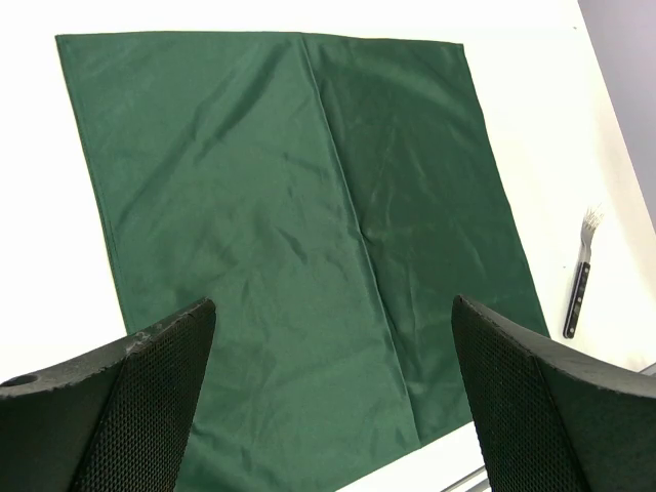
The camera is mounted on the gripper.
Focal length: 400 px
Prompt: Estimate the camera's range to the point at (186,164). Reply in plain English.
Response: It's roughly 38.4 cm from the lens.

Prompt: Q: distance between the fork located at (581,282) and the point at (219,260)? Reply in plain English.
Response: 49.9 cm

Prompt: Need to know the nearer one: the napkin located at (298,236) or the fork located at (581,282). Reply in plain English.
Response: Going with the napkin.

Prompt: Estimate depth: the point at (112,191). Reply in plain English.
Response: It's 35.5 cm away.

